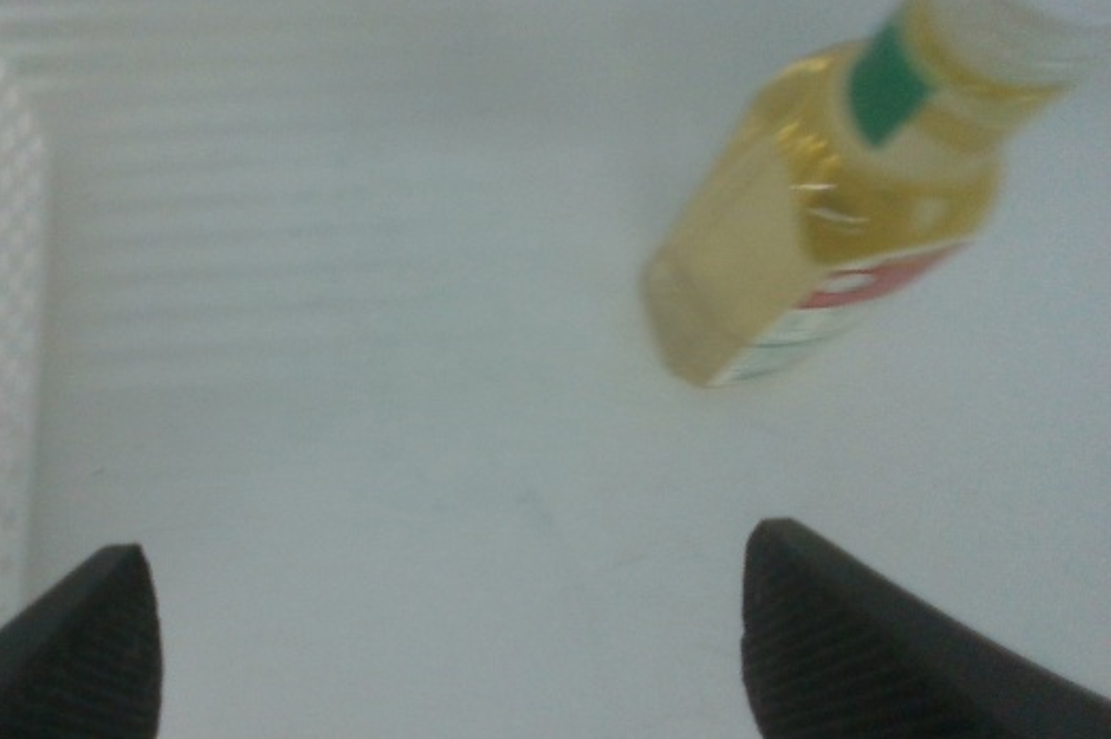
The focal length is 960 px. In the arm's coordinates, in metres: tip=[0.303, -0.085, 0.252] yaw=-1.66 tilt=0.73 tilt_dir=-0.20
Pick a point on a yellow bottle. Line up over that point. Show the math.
Yellow bottle: pixel (848, 190)
Where the gripper would land: (393, 677)
Gap right in the image: about 0.109 m
Gap up in the image: about 0.107 m
Image right, in the arm's axes = (cos(yaw), sin(yaw)) = (cos(-1.66), sin(-1.66)) = (-0.089, -0.996)
Image up, in the arm's axes = (-sin(yaw), cos(yaw)) = (0.996, -0.089)
Move = gap right * image right + gap up * image up = 0.109 * (-0.089, -0.996) + 0.107 * (0.996, -0.089) = (0.097, -0.118) m
New position = tip + move = (0.303, -0.085) + (0.097, -0.118) = (0.400, -0.203) m
Length of the move = sqrt(0.097^2 + (-0.118)^2) = 0.153 m
Lined up already (within 0.02 m)? 0.153 >= 0.02, so no
